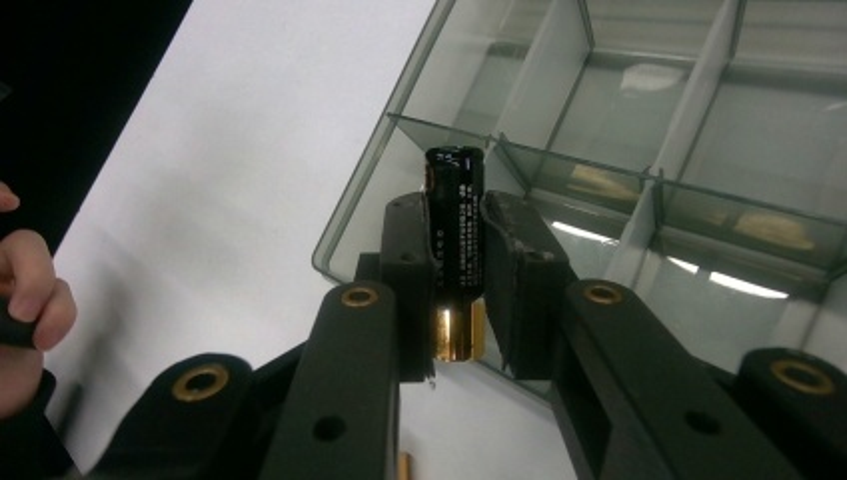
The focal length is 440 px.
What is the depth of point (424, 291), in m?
0.077
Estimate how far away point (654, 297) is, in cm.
14.3
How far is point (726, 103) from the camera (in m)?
0.147
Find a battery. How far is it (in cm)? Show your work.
Pixel: (454, 163)
Edges: (454, 146), (456, 360)
Size in pixels = sqrt((456 - 454)^2 + (360 - 146)^2) = 214 px
True size: about 5.0 cm
Distance from the camera = focal length * true size / size in pixels = 440 * 5.0 / 214 = 10.3 cm
